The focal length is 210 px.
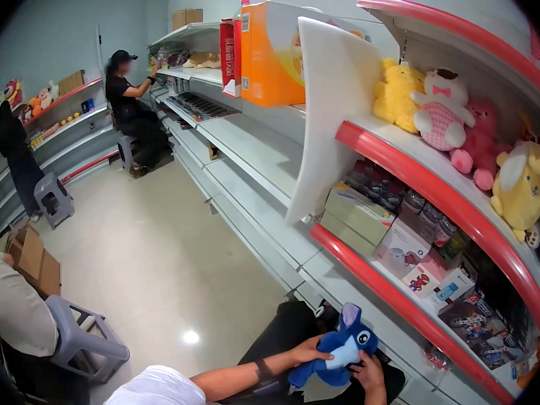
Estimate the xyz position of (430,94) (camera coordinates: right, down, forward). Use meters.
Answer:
(0.383, -0.256, 0.330)

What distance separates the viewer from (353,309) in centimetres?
50.4

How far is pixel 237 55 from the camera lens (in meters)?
0.434

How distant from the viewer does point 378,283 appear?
1.615 ft

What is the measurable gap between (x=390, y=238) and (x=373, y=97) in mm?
363

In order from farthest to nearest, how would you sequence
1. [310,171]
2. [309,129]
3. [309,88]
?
1. [310,171]
2. [309,129]
3. [309,88]

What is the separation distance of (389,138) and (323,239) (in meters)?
0.363

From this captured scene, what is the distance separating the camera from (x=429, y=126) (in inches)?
13.47

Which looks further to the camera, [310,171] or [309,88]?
[310,171]

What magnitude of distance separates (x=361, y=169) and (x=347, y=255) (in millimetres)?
245

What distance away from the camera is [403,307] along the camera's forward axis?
43.2 cm

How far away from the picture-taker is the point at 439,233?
41.2 cm

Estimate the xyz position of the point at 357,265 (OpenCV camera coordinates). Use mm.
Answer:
(246, 177, 529)

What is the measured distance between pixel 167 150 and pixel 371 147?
2.167 metres

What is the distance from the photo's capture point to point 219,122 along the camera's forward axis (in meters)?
1.094

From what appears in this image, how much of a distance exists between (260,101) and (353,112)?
218 mm

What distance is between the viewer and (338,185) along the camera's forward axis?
0.536 meters

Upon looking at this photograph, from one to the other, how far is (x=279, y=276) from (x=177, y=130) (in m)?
1.535

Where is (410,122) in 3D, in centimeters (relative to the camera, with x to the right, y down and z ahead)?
(33.5, -18.9, 38.3)

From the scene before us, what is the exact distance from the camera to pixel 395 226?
43.7 cm

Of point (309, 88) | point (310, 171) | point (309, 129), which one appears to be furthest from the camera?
point (310, 171)
